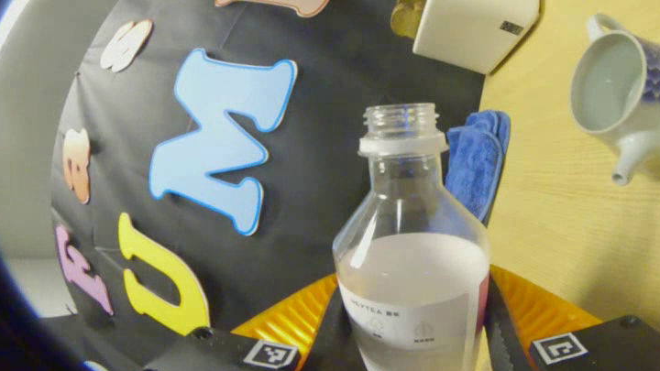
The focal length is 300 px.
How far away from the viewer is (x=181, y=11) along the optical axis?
62.4cm

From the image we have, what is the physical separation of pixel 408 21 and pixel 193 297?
82.1 centimetres

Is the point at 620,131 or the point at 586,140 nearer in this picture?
the point at 620,131

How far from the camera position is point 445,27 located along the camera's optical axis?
370 millimetres

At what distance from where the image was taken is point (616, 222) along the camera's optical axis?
13.3 centimetres

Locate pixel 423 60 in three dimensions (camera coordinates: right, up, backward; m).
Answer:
(0.182, 0.292, -0.526)

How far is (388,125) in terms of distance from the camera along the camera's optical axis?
0.337ft

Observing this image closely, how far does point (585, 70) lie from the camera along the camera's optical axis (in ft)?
0.341

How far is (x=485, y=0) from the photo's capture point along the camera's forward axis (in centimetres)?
27.8

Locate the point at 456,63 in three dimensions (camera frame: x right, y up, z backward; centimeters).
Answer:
(23.4, 26.3, -47.3)

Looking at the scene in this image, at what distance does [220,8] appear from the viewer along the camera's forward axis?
23.58 inches

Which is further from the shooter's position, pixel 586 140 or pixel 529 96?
pixel 529 96

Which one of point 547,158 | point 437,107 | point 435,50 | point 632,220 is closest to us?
point 632,220

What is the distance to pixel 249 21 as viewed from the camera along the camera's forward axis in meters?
0.583

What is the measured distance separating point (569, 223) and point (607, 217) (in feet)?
0.172

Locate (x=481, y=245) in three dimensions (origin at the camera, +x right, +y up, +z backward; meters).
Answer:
(0.057, -0.029, -0.101)

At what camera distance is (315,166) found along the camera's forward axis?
1.850ft

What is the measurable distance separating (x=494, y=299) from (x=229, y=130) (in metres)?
0.587

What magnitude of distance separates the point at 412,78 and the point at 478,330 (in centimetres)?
54.3

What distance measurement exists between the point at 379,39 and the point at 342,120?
0.216 metres

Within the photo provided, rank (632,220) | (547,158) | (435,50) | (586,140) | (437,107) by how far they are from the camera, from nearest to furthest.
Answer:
1. (632,220)
2. (586,140)
3. (547,158)
4. (435,50)
5. (437,107)

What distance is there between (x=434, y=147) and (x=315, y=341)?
0.092m

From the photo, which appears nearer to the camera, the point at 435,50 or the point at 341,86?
the point at 435,50
